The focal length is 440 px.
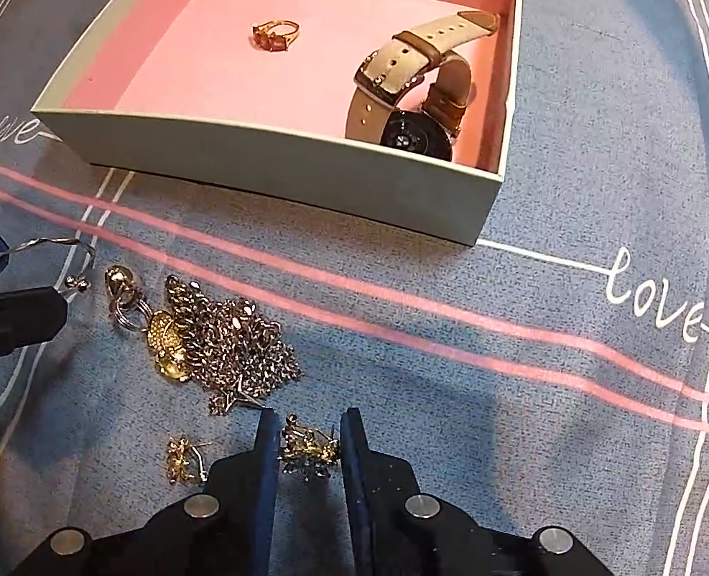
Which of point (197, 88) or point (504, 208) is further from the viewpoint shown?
point (197, 88)

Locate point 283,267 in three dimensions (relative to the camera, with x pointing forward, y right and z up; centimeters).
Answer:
(17.0, -2.7, 0.8)

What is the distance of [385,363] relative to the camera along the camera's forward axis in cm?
15.6

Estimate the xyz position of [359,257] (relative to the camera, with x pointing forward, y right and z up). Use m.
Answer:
(0.168, 0.002, 0.012)

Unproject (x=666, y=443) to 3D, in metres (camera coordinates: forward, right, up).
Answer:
(0.140, 0.131, -0.061)

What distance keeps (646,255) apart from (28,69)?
0.40 meters

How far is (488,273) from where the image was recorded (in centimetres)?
16.2

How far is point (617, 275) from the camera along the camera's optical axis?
156 mm

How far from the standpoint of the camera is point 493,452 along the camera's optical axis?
142mm

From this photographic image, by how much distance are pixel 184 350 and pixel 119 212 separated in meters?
0.08

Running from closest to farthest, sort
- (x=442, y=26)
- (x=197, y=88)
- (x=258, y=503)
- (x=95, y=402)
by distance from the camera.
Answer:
(x=258, y=503) → (x=442, y=26) → (x=95, y=402) → (x=197, y=88)

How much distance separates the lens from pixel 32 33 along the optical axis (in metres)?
0.25

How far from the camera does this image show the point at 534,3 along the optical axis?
0.20 meters

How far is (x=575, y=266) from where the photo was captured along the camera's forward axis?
0.520 ft

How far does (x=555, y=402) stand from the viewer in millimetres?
145

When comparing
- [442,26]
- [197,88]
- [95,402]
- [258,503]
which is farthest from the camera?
[197,88]

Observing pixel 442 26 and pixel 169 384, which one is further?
pixel 169 384

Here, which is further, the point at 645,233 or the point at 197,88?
the point at 197,88

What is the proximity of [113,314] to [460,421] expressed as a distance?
14.6 centimetres

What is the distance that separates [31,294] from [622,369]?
20.8cm

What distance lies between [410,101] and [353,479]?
0.530 feet

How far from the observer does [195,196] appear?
18.4 cm

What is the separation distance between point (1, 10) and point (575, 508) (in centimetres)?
57.7
